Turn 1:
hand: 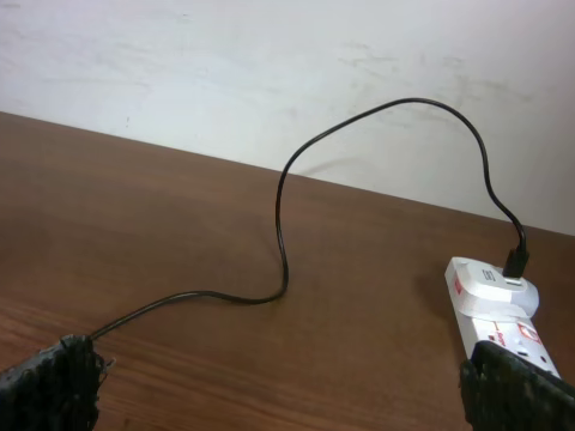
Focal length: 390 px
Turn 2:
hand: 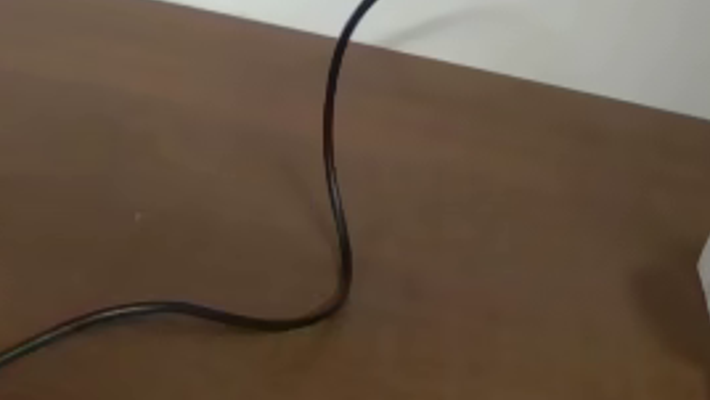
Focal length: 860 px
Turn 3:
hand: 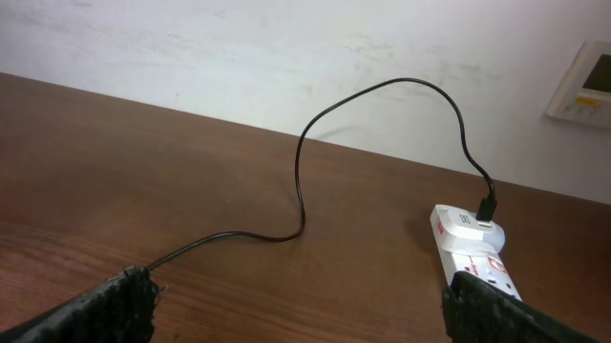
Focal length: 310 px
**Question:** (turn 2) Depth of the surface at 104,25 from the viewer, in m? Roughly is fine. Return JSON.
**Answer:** {"result_m": 0.58}

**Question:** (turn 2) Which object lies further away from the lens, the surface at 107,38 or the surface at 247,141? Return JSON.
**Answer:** {"result": "surface at 107,38"}

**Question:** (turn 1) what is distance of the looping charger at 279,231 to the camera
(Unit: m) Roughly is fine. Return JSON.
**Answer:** {"result_m": 0.47}

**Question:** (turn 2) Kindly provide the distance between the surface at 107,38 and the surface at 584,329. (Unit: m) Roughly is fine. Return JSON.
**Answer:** {"result_m": 0.36}

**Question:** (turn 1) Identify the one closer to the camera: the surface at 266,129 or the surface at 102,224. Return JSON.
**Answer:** {"result": "surface at 102,224"}

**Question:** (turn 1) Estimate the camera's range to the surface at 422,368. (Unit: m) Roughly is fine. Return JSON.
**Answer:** {"result_m": 0.32}

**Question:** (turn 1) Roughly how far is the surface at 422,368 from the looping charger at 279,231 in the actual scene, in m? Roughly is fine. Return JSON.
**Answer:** {"result_m": 0.22}

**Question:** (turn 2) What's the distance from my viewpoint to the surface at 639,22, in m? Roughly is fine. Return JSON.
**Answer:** {"result_m": 0.60}

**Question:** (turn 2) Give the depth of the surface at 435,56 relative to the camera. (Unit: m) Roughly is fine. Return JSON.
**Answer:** {"result_m": 0.63}

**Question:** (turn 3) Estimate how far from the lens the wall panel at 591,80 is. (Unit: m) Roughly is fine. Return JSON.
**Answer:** {"result_m": 0.51}

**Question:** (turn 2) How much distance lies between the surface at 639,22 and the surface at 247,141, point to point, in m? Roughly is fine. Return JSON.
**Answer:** {"result_m": 0.30}

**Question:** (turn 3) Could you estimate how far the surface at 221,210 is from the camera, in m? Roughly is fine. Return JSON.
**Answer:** {"result_m": 0.39}

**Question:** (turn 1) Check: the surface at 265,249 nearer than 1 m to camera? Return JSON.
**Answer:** {"result": true}

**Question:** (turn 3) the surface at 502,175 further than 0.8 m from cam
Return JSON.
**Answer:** {"result": false}

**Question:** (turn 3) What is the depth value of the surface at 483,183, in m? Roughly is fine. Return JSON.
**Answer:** {"result_m": 0.59}

